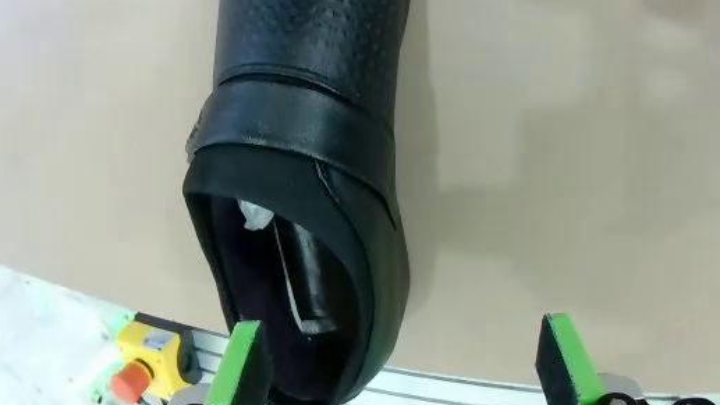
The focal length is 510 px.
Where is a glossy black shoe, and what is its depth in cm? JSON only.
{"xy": [315, 64], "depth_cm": 16.4}
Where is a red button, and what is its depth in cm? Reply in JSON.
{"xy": [130, 383], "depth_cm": 45.3}
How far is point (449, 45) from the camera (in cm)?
21.8
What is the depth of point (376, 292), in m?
0.175
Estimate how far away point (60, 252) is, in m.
0.338
